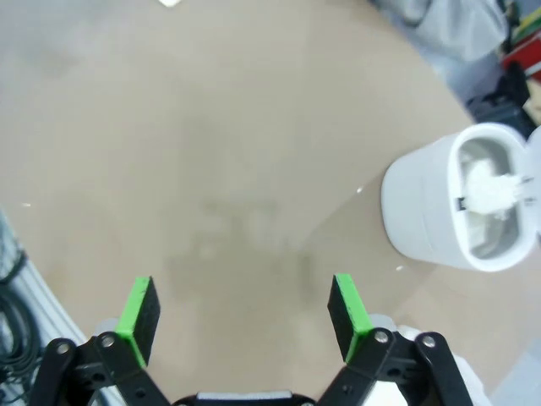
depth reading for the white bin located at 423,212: 0.266 m
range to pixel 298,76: 0.351 m
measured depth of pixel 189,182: 0.336 m
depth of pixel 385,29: 0.368 m
